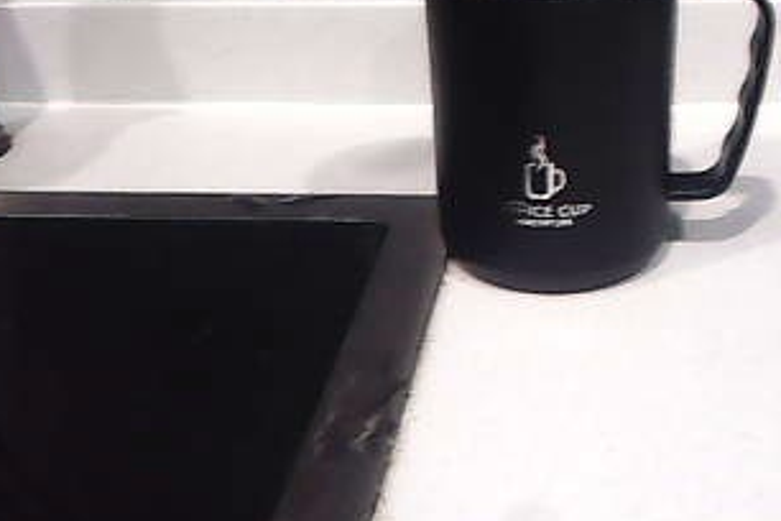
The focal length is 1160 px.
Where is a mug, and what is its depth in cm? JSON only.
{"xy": [552, 6], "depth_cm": 35.6}
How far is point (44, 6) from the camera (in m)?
0.557
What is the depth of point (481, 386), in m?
0.347
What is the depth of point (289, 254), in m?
0.445
